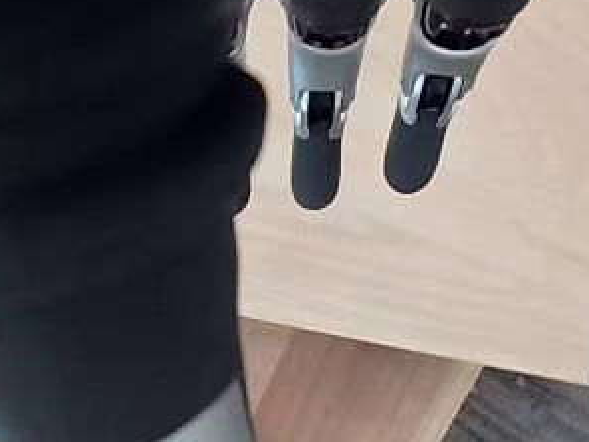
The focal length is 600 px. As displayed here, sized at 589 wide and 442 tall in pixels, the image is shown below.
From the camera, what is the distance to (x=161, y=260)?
0.062 meters

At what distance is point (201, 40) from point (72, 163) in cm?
1.5

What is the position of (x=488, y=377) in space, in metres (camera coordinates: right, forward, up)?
(0.284, 0.883, -0.230)

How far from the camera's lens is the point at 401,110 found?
157 millimetres

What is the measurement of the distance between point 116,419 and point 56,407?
0.011 meters

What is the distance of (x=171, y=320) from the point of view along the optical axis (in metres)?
0.071

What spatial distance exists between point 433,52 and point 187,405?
83mm

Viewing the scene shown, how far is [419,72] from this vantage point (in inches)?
5.41

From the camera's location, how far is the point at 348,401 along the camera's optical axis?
0.985m

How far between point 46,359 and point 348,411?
95.7 cm

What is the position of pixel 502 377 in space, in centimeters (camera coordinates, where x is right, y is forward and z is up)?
(29.7, 86.6, -22.5)

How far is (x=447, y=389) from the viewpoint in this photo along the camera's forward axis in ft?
2.906

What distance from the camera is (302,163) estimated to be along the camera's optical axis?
169 mm

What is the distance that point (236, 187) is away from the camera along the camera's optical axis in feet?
0.217

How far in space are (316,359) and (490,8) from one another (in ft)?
3.303

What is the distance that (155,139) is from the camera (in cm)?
5.5

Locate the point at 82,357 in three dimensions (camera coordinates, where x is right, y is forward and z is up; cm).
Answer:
(-2.9, 7.7, -1.8)
